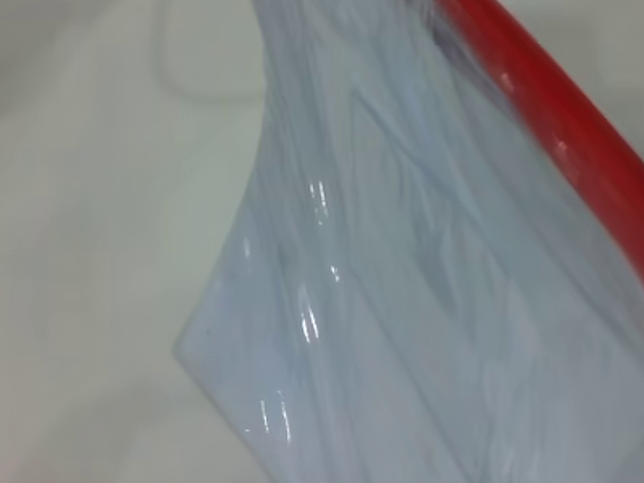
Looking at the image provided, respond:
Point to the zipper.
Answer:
(617, 162)

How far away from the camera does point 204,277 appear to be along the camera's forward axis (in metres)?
0.433

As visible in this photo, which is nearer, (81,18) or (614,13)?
(614,13)

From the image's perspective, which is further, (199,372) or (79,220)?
(79,220)

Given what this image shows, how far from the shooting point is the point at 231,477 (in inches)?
15.05

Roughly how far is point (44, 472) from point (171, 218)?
124 mm

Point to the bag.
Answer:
(455, 325)

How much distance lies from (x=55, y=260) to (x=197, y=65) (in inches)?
4.70

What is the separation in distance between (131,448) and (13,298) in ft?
0.383

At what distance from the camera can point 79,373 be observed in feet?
1.454

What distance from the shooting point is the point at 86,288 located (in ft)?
1.524

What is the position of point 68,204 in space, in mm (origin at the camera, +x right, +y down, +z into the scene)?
(-126, -19, 496)

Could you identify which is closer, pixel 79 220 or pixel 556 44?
pixel 556 44

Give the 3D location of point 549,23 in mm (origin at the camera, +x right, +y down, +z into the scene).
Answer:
(94, -90, 404)

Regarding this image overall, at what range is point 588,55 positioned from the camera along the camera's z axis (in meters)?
0.387

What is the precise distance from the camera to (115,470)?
0.411 metres

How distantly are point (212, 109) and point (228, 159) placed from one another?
3.4cm

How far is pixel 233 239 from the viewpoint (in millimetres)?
433

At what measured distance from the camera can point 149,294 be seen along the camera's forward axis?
0.444 m
